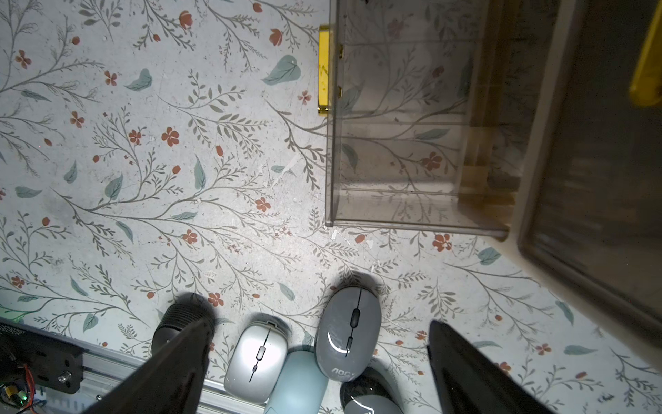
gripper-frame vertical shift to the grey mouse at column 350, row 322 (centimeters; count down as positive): 11
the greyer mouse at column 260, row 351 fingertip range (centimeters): 20
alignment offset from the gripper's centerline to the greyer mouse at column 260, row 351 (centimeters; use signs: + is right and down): (-7, 16)
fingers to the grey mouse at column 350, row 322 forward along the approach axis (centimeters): 9
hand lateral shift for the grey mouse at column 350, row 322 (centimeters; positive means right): 3
